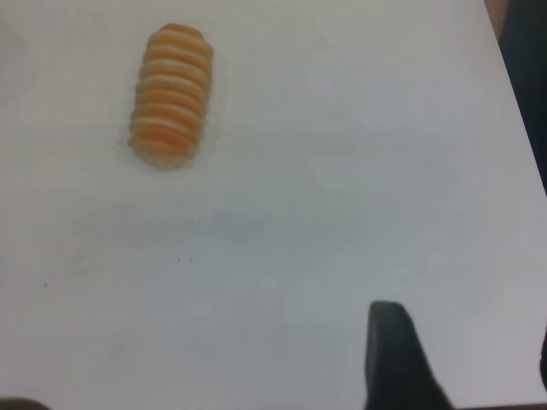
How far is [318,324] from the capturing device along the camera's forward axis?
421 millimetres

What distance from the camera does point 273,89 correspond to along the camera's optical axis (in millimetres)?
521

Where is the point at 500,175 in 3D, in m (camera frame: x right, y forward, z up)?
(0.217, 0.493, 0.032)

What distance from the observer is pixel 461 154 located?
500mm

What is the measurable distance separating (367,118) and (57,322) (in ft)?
1.09

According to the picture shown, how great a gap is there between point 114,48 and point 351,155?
26.4 cm

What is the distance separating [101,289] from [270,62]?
0.916 ft

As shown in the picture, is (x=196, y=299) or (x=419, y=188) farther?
(x=419, y=188)

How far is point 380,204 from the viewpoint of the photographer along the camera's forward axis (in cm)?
47.2

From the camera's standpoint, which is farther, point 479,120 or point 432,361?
point 479,120

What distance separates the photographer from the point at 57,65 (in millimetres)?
517

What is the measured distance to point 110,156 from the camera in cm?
47.7

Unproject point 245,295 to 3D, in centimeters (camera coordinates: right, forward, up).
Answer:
(-1.9, 42.8, -7.1)

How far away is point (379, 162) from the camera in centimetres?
49.1

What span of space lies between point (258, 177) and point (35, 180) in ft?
0.65

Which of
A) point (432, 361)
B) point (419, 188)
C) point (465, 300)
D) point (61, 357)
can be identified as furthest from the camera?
point (419, 188)

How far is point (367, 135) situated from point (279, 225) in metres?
0.13

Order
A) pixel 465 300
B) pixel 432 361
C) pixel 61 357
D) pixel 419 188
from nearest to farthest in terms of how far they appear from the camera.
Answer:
pixel 432 361 < pixel 61 357 < pixel 465 300 < pixel 419 188

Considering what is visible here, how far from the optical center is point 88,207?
45.3cm

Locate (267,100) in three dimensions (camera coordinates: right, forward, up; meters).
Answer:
(-0.001, 0.515, 0.108)

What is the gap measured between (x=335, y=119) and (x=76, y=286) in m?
0.28

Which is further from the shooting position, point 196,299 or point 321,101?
point 321,101

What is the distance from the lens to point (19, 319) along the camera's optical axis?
0.41m
